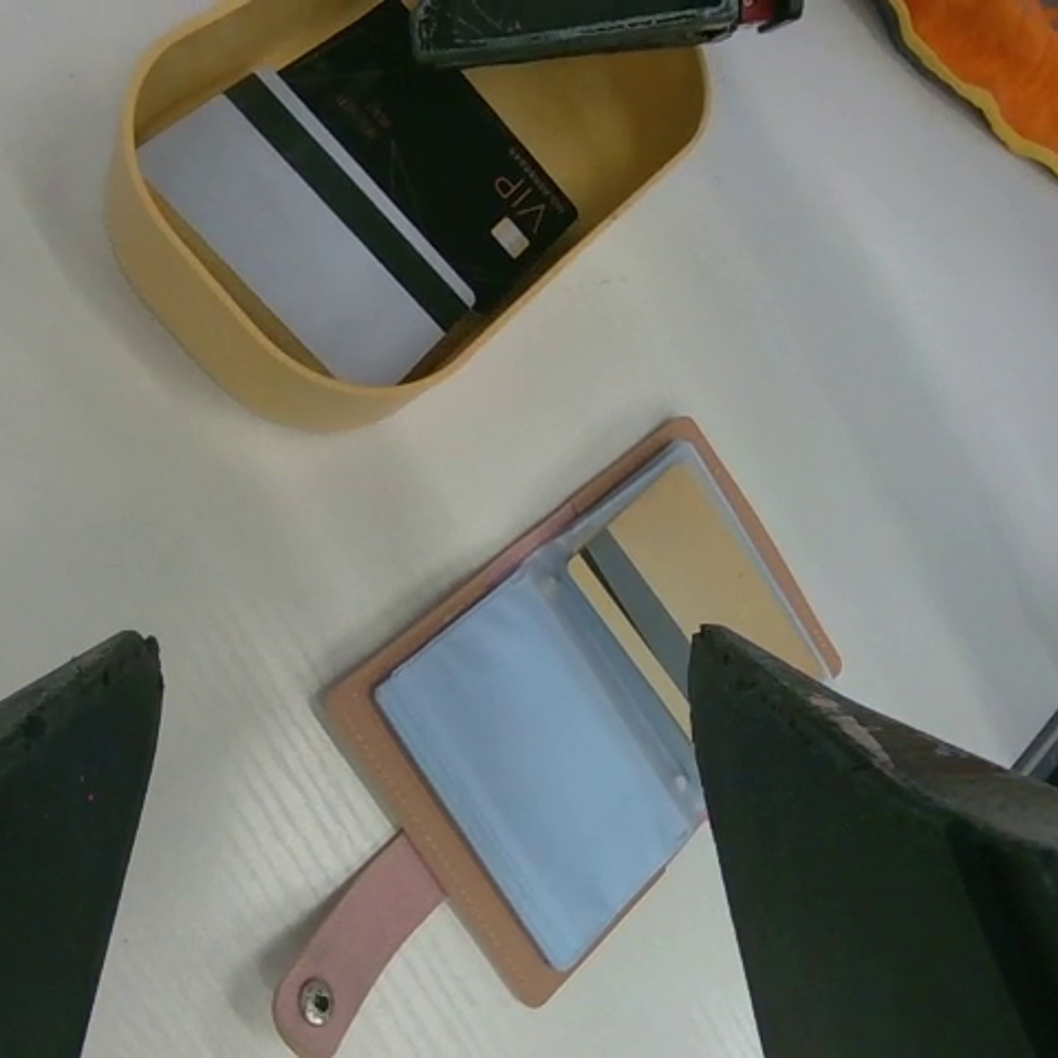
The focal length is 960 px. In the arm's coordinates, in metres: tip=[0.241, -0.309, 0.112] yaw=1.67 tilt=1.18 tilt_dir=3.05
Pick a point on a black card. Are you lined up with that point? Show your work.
Black card: pixel (402, 111)
Going straight down, the gripper lands at: (250, 701)
Offset right in the image ≈ 0.032 m
Offset up in the image ≈ 0.169 m
Image right, in the arm's axes = (cos(yaw), sin(yaw)) = (cos(1.67), sin(1.67)) = (-0.099, 0.995)
Image up, in the arm's axes = (-sin(yaw), cos(yaw)) = (-0.995, -0.099)
Move = offset right × image right + offset up × image up = 0.032 × (-0.099, 0.995) + 0.169 × (-0.995, -0.099) = (-0.171, 0.015) m
New position = tip + move = (0.241, -0.309) + (-0.171, 0.015) = (0.070, -0.294) m
Length of the move = √((-0.171)² + 0.015²) = 0.172 m
Lined up (within 0.02 m)? 0.172 ≥ 0.02, so no
